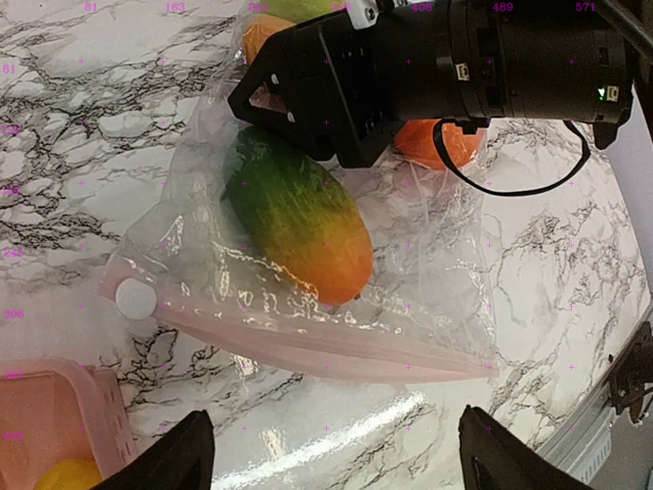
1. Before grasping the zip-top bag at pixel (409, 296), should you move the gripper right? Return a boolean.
True
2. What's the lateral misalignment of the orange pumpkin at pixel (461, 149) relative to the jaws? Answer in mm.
99 mm to the right
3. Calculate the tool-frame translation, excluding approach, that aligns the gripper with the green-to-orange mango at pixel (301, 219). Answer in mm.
18 mm to the left, 29 mm up
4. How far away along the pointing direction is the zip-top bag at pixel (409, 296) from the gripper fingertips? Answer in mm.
150 mm
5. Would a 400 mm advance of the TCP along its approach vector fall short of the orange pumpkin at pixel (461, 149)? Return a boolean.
False
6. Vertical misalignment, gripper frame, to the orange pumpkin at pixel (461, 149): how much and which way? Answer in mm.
59 mm up
